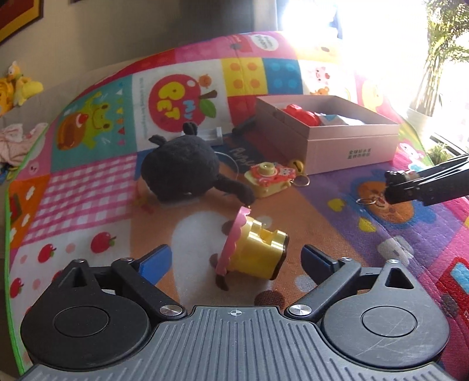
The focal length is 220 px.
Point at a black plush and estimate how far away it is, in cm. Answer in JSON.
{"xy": [180, 171], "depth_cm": 22.2}
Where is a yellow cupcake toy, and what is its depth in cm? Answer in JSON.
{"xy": [253, 248], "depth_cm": 14.4}
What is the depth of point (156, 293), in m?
0.069
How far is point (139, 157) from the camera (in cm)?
36.1
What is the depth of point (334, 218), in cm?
21.6
